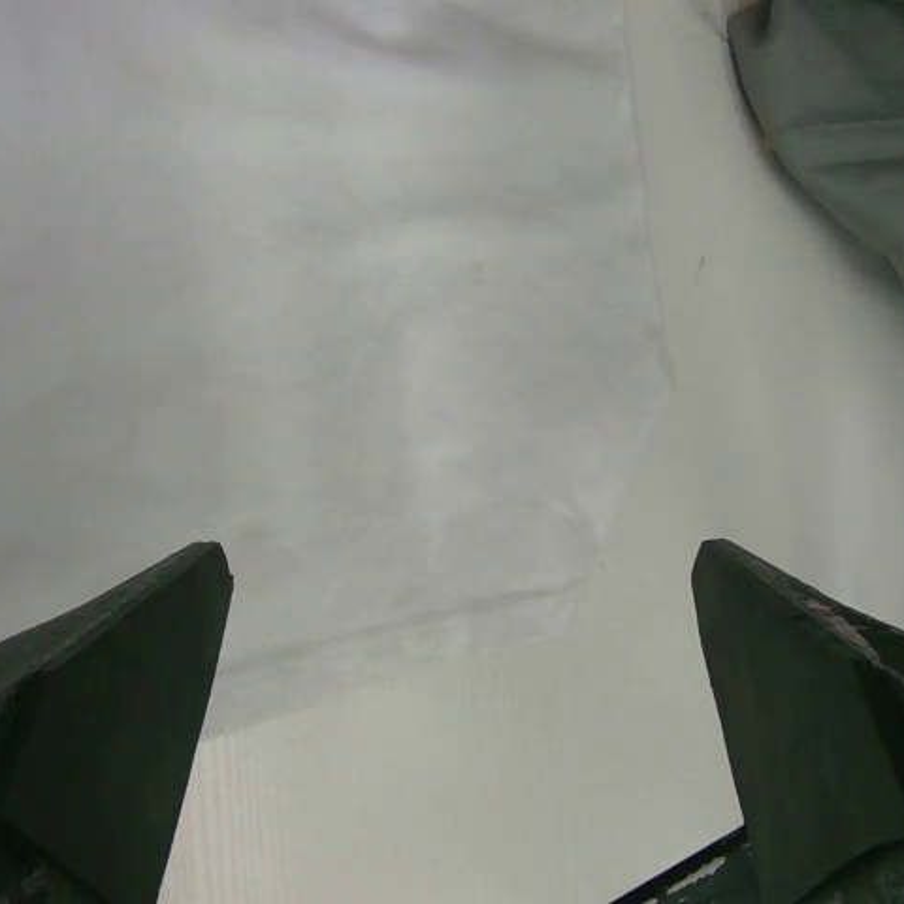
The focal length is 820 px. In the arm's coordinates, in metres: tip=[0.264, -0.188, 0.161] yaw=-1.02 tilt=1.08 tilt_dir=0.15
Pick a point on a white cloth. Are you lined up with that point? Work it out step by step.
White cloth: pixel (249, 226)
Where the gripper would land if lowered vertically: (197, 536)
Gap right in the picture ≈ 0.015 m
Gap up in the picture ≈ 0.107 m
Picture right, in the arm's axes = (cos(yaw), sin(yaw)) = (cos(-1.02), sin(-1.02)) = (0.523, -0.852)
Picture up, in the arm's axes = (-sin(yaw), cos(yaw)) = (0.852, 0.523)
Move = gap right × picture right + gap up × picture up = 0.015 × (0.523, -0.852) + 0.107 × (0.852, 0.523) = (0.099, 0.043) m
New position = tip + move = (0.264, -0.188) + (0.099, 0.043) = (0.363, -0.145) m
Distance to move = √(0.099² + 0.043²) = 0.108 m
Lined up (within 0.02 m)? 0.108 ≥ 0.02, so no
